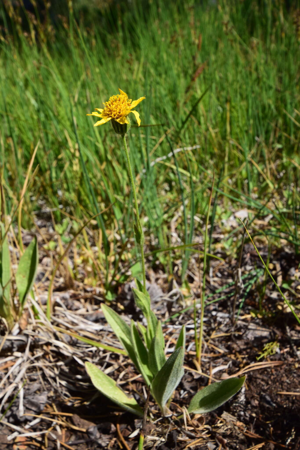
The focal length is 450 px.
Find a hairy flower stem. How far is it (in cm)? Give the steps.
Position in the image: (137, 213)
Edge pixels: (124, 134), (144, 293)
Size in the image = sqrt((144 - 124)^2 + (293 - 134)^2) = 160 px
Actual size: about 10.0 cm
Distance = focal length * actual size / size in the image = 450 * 10.0 / 160 = 28.1 cm
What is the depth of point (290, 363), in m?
0.356
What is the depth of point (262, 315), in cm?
39.1
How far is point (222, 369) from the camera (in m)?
0.366
